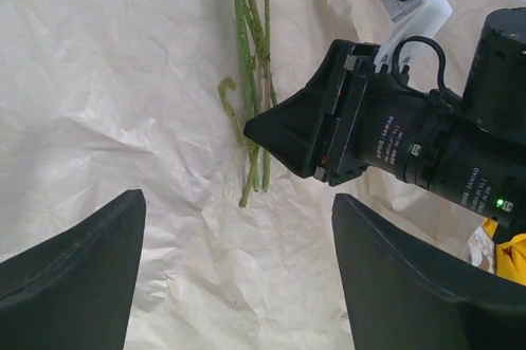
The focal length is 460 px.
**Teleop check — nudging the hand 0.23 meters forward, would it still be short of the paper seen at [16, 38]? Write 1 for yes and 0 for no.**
0

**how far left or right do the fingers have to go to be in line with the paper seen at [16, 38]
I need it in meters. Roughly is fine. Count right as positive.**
-0.14

